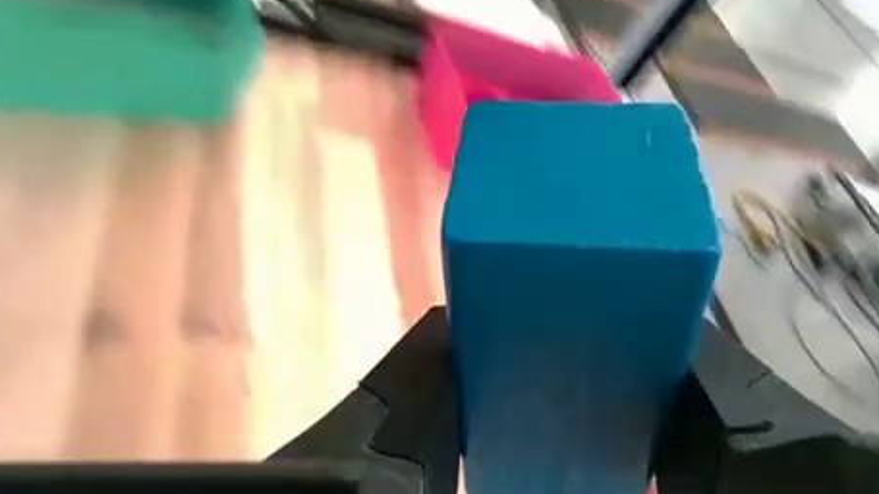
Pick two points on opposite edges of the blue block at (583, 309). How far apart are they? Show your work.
True size ≈ 2.9 cm
Endpoints: (449, 309), (704, 309)
Size in the image = 704 - 449 = 255 px
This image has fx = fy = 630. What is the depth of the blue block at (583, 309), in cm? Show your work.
Depth = focal length · true size / size in the image = 630 · 2.9 / 255 = 7.2 cm
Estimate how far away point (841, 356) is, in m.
2.177
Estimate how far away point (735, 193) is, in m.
2.572
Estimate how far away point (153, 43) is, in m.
0.365
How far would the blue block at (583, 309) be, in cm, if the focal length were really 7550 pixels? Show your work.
Depth = focal length · true size / size in the image = 7550 · 2.9 / 255 = 85.9 cm
